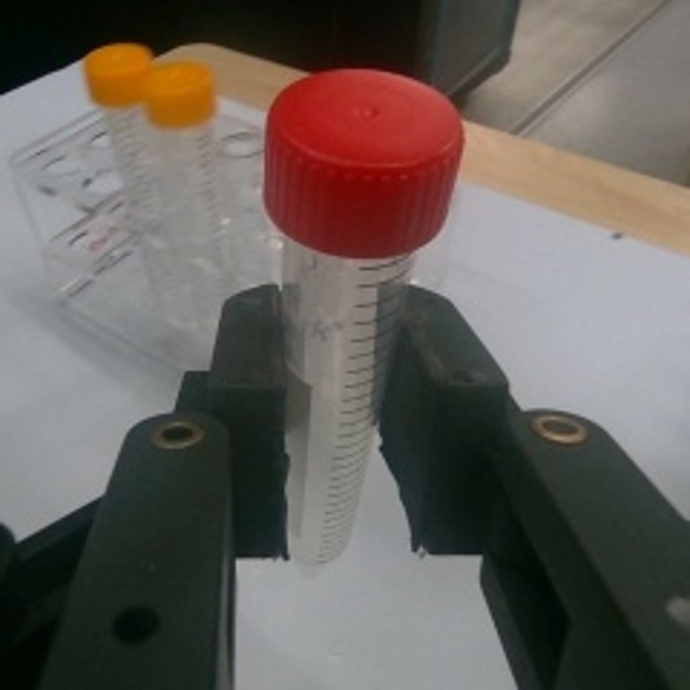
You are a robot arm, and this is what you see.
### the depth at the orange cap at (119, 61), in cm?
18.3 centimeters

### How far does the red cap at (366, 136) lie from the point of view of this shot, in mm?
58 millimeters

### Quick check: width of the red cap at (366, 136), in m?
0.018 meters

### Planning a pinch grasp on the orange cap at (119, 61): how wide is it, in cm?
1.7 centimeters

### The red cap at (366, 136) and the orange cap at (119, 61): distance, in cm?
15.1 centimeters

